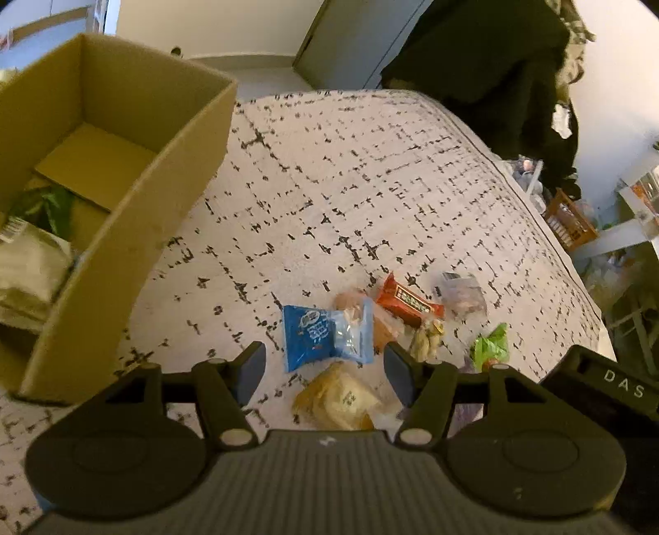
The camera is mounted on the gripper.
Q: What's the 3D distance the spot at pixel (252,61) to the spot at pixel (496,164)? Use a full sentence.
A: In the real scene, the spot at pixel (252,61) and the spot at pixel (496,164) are separated by 1186 millimeters, point to point.
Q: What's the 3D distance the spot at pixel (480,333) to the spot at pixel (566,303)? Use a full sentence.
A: In the real scene, the spot at pixel (480,333) and the spot at pixel (566,303) are separated by 253 millimeters, point to point.
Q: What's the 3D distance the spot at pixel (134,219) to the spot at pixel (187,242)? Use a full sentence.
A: In the real scene, the spot at pixel (134,219) and the spot at pixel (187,242) are separated by 92 millimeters, point to point.
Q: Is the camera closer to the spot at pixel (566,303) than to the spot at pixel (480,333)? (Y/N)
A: N.
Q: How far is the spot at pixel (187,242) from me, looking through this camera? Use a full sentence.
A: From the viewpoint of this photo, the spot at pixel (187,242) is 199 millimeters away.
